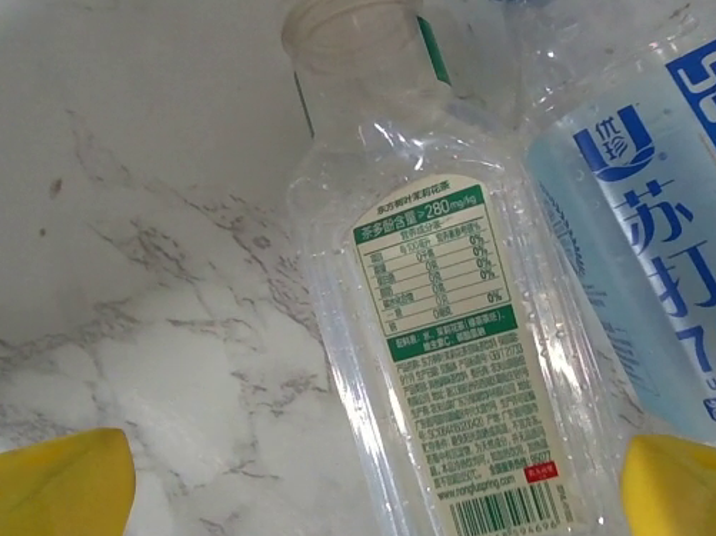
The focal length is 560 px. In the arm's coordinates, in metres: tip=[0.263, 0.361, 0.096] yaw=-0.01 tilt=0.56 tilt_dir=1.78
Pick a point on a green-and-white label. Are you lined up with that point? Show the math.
Green-and-white label: pixel (475, 370)
Where the gripper would land: (394, 431)
Gap right in the picture: about 0.017 m
Gap up in the picture: about 0.013 m
Picture right, in the arm's axes = (cos(yaw), sin(yaw)) = (cos(-0.01), sin(-0.01)) = (1.000, -0.010)
Picture up, in the arm's axes = (-sin(yaw), cos(yaw)) = (0.010, 1.000)
Move = gap right * picture right + gap up * picture up = 0.017 * (1.000, -0.010) + 0.013 * (0.010, 1.000) = (0.017, 0.013) m
Goal = tip + move = (0.263, 0.361) + (0.017, 0.013) = (0.280, 0.374) m
Distance to move = sqrt(0.017^2 + 0.013^2) = 0.021 m
Lined up (within 0.02 m)? 0.021 >= 0.02, so no
